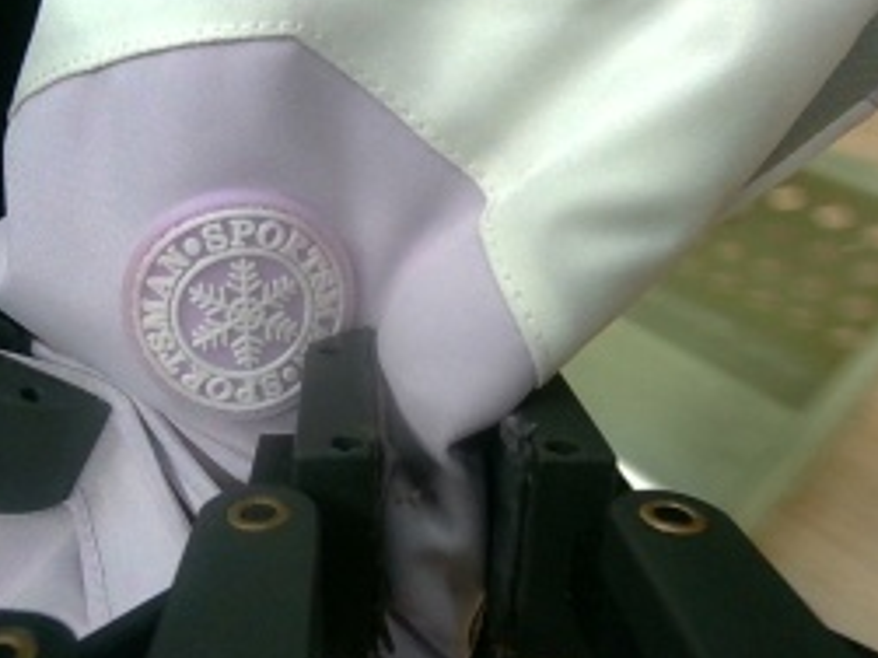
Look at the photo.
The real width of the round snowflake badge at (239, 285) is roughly 2.2 cm.
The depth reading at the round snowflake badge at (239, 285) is 9.3 cm.
